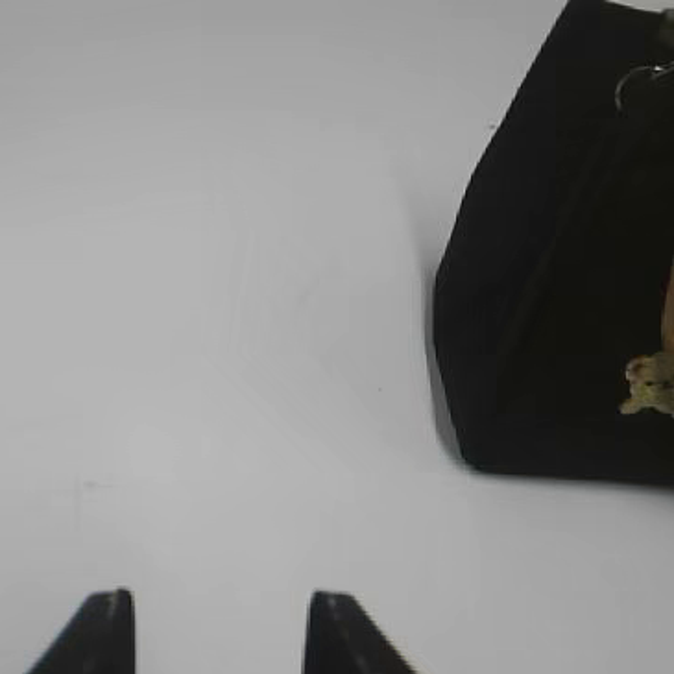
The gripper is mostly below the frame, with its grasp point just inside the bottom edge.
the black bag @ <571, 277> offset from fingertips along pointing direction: 7.5 inches
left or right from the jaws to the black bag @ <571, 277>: Right
